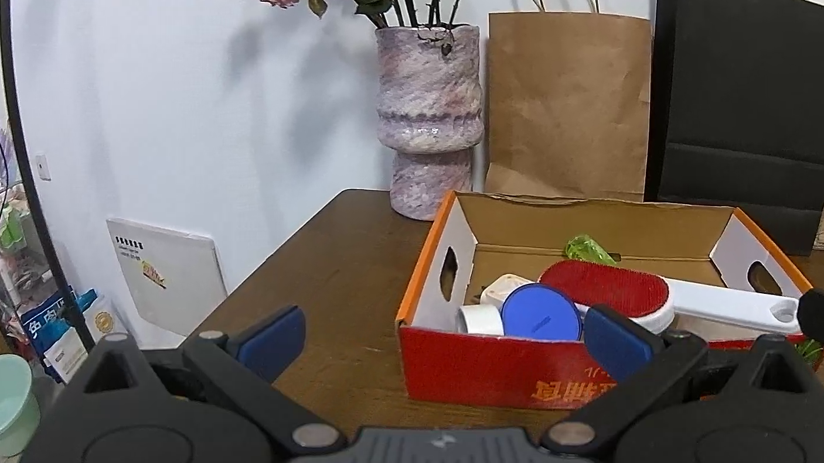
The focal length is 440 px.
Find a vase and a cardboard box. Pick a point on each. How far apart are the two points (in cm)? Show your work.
Vase: at (429, 106), depth ≈ 47.9 cm
Cardboard box: at (478, 239), depth ≈ 47.6 cm
Difference across the image ≈ 15.6 cm
Depth difference = 47.9 − 47.6 = 0.3 cm
Distance = √(difference across the image² + depth difference²) = √(15.6² + 0.3²) = 15.6 cm
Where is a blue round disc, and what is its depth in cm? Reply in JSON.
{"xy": [537, 310], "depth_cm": 32.0}
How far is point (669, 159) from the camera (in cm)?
45.0
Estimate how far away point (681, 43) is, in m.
0.407
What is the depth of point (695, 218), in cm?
42.6
